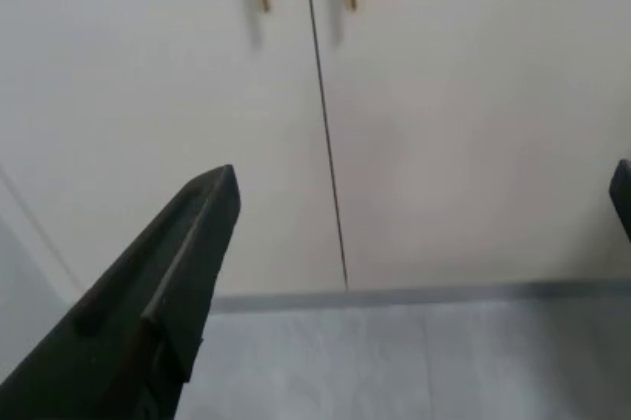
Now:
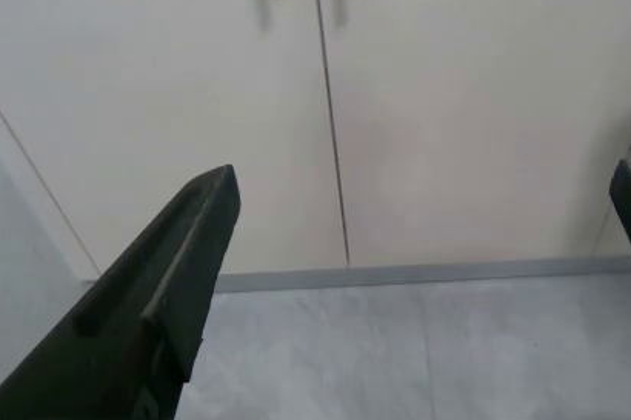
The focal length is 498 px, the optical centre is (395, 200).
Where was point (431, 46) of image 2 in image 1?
[435, 64]
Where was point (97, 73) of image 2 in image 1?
[77, 91]
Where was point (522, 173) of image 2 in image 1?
[530, 193]
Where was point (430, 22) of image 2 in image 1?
[433, 38]
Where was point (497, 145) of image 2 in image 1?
[504, 165]
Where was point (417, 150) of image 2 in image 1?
[419, 170]
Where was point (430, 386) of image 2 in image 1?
[432, 415]
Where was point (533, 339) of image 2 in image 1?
[539, 363]
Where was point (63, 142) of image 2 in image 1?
[44, 163]
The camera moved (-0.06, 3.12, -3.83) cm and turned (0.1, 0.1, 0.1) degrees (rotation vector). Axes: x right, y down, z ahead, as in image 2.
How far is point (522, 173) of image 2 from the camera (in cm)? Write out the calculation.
Match in image 1: (530, 193)
Lens distortion: small
Corrected for the turn = (530, 193) rotated by (-0.1, -0.1, -0.1) degrees = (529, 194)
Disparity in y = 194 - 173 = 21 px
Pixels from centre = 194 - 200 = -6 px
Depth = (focal length * move down - pixels from centre * move ahead) / disparity = (498 * 3.12 - (-6) * (-3.83)) / 21 = (1553.76 - 22.98) / 21 = 1530.78 / 21 = 72.9 cm
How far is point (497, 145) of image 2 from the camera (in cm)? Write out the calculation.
Match in image 1: (504, 165)
Lens distortion: small
Corrected for the turn = (504, 165) rotated by (-0.1, -0.1, -0.1) degrees = (503, 166)
Disparity in y = 166 - 145 = 21 px
Pixels from centre = 166 - 200 = -34 px
Depth = (focal length * move down - pixels from centre * move ahead) / disparity = (498 * 3.12 - (-34) * (-3.83)) / 21 = (1553.76 - 130.22) / 21 = 1423.54 / 21 = 67.8 cm
